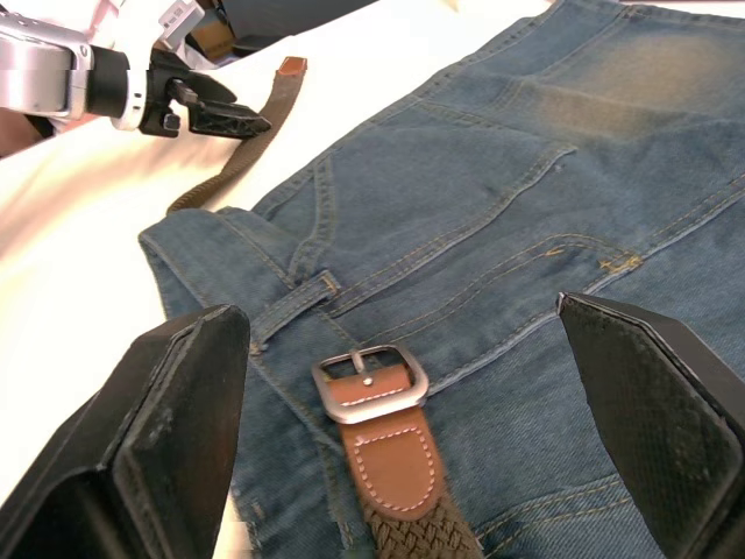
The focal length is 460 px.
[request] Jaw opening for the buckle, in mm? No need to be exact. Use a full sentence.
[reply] Edge to edge, the buckle spans 45 mm.
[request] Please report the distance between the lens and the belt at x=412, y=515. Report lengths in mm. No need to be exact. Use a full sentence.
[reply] The distance from the camera to the belt at x=412, y=515 comes out to 157 mm.
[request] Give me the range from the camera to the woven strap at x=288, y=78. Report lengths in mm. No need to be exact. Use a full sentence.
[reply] The camera sees the woven strap at x=288, y=78 at a depth of 479 mm.
